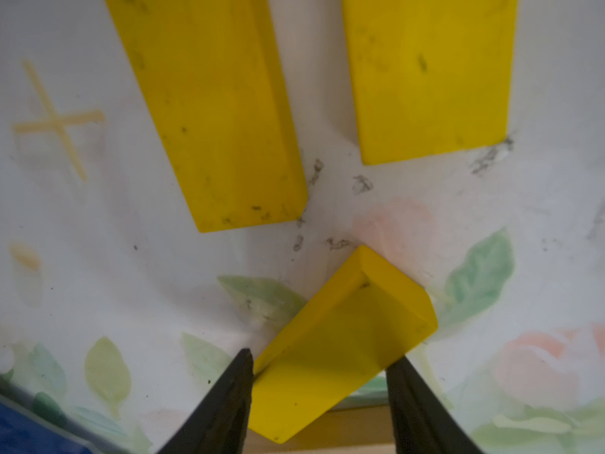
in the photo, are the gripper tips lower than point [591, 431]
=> no
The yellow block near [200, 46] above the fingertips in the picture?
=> yes
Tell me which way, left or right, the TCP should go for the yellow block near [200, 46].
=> left
